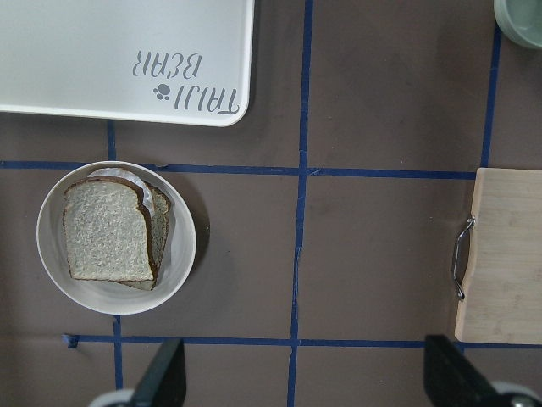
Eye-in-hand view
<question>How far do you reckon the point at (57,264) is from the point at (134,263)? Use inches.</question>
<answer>approx. 4.3 in</answer>
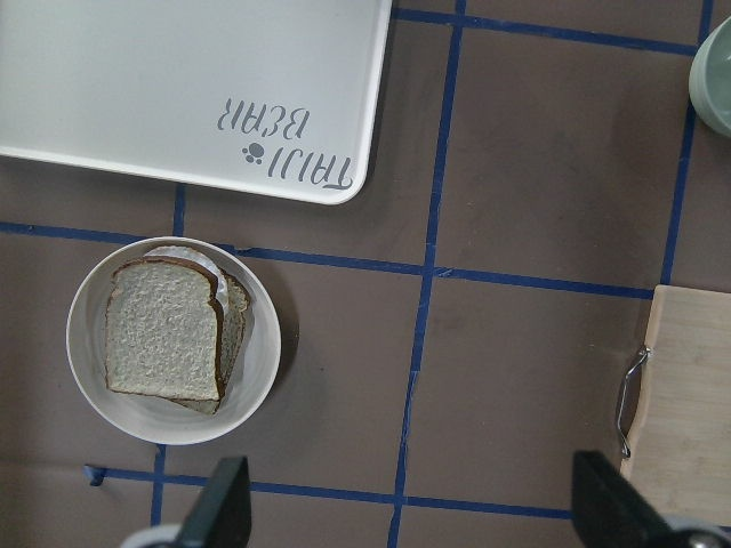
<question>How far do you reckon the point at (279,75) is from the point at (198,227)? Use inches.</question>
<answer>approx. 6.4 in</answer>
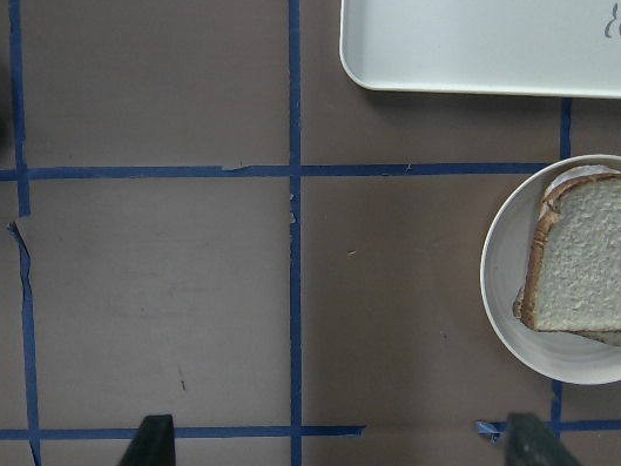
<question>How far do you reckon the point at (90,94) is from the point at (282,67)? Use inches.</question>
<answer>approx. 6.6 in</answer>
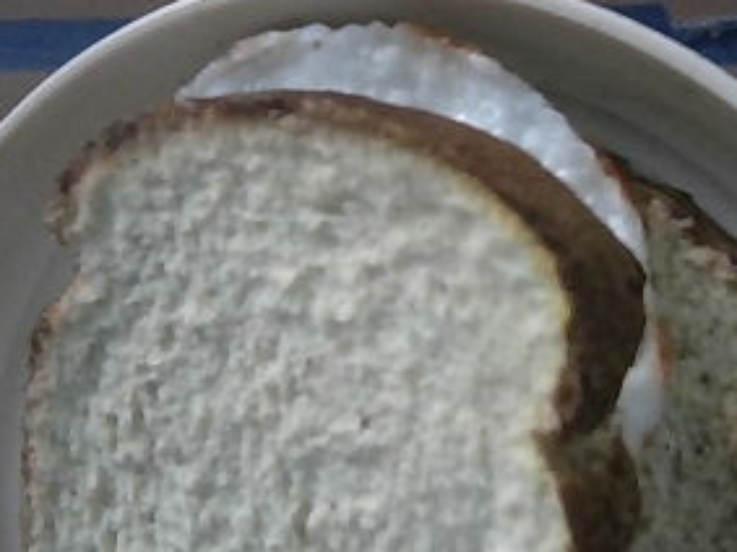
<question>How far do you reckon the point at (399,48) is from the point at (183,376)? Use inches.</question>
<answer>approx. 2.3 in</answer>
